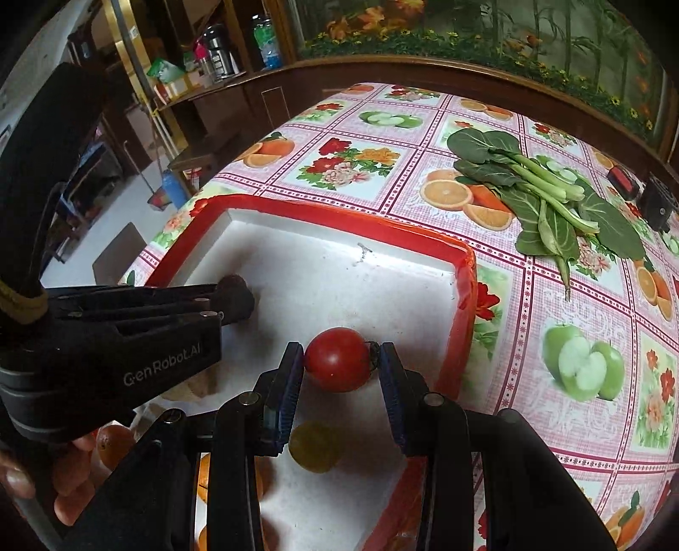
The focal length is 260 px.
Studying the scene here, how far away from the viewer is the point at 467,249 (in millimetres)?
130

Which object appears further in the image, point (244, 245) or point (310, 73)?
point (310, 73)

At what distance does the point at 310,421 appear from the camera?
0.396 feet

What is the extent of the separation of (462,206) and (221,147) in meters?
1.214

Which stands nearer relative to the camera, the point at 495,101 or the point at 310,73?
the point at 495,101

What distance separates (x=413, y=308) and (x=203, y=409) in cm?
14.0

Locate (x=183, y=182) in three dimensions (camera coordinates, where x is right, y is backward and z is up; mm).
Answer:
(-853, -1186, 555)

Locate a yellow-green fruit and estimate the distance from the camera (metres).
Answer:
[316, 452], 0.106 metres

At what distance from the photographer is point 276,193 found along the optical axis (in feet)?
0.757

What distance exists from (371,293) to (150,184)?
284.7 centimetres

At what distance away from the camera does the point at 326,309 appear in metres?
0.156

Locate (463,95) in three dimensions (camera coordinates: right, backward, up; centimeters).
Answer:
(48.2, -71.7, 71.6)

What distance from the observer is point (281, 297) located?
0.165 m

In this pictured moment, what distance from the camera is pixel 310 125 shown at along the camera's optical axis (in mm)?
299

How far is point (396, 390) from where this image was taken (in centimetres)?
8.5

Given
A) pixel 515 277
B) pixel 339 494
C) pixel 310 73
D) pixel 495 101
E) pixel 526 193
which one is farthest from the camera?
pixel 310 73

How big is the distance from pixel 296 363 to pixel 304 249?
97 millimetres

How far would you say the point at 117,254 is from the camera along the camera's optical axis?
69.8cm
